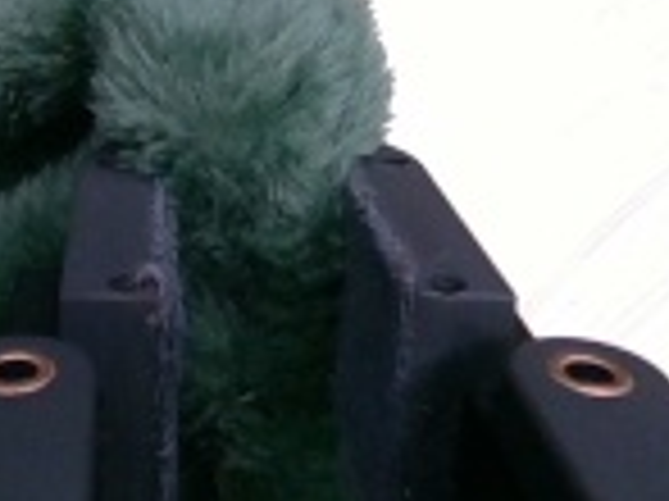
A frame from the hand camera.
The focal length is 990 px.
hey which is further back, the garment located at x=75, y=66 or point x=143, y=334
The garment located at x=75, y=66
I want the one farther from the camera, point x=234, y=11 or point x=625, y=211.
Point x=625, y=211
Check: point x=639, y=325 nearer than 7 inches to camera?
No
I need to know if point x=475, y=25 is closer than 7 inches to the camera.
No
